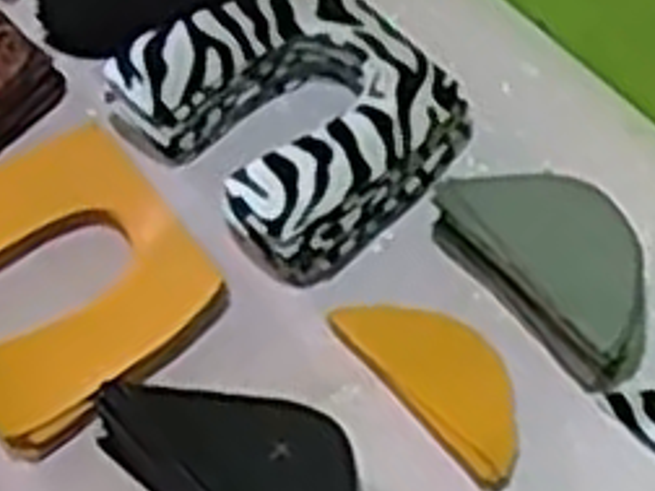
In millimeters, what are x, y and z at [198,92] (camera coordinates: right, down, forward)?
(-64, -76, 798)

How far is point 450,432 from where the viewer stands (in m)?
0.689

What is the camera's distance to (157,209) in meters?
0.774

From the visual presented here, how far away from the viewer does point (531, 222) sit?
0.719m

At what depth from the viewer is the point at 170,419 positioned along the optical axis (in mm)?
681

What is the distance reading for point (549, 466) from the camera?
687 millimetres

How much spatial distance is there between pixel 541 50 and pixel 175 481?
1.118 ft

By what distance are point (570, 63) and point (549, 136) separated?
5.8cm

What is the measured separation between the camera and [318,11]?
0.822m

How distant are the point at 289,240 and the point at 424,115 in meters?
0.099

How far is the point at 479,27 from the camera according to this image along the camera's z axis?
88.0 centimetres

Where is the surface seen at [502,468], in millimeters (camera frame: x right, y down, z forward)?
(75, 96, 679)

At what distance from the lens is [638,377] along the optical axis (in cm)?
71.2

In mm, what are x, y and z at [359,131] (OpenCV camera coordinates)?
(15, -54, 758)

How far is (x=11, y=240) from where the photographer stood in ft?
2.537

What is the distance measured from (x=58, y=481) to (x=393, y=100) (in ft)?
0.801

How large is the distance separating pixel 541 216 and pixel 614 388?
0.084m

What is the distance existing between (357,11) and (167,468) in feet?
0.897
